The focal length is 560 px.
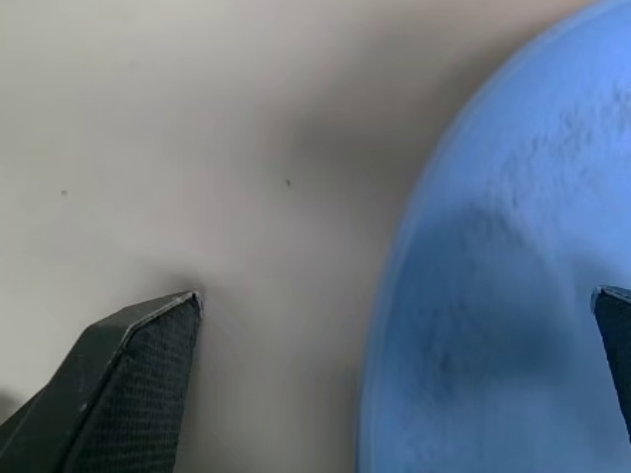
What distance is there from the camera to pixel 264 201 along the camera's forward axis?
115 mm

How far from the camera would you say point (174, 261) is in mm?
109

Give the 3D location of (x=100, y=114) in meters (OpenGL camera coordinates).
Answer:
(-0.045, 0.025, -0.119)

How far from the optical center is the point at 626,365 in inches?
3.52

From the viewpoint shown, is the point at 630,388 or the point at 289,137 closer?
the point at 630,388

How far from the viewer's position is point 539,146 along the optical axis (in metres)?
0.106

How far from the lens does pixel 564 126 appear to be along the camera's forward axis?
10.8cm

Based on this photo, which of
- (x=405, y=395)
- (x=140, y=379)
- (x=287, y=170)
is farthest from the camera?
(x=287, y=170)

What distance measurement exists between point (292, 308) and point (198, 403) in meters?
0.024

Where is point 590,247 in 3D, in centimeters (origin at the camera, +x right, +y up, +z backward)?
(5.4, -0.2, -10.8)

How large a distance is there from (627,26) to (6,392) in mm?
133

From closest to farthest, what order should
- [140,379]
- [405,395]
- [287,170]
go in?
[140,379]
[405,395]
[287,170]

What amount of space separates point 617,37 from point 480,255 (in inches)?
1.96

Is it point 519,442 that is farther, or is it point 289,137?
point 289,137

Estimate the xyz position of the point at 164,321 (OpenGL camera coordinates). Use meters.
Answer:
(-0.023, -0.013, -0.084)

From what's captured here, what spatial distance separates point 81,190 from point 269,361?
0.051 meters

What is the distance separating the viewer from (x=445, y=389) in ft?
0.331

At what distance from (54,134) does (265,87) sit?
45mm

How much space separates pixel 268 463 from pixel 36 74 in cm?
9.3

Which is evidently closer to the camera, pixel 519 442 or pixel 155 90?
pixel 519 442

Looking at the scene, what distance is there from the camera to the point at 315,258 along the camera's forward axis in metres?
0.111

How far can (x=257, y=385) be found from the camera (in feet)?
0.330

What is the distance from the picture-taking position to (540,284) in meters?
0.106
